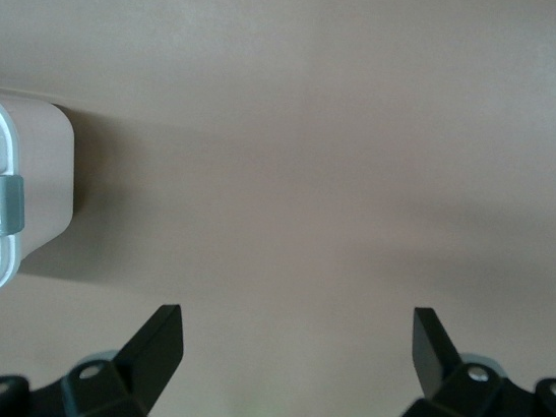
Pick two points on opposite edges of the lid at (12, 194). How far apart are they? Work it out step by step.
Physical size ≈ 17.2 cm
Opposite edges: (12, 121), (12, 277)
Size in pixels = 277 − 121 = 156 px
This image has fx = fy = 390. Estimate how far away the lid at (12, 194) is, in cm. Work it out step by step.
Depth = focal length × physical size ÷ size in pixels = 390 × 17.2 ÷ 156 = 43.0 cm
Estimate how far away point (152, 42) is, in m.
0.518
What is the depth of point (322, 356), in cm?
60.5
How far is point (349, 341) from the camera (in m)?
0.598
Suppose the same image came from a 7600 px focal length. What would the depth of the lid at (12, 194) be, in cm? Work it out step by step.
Depth = focal length × physical size ÷ size in pixels = 7600 × 17.2 ÷ 156 = 837.9 cm
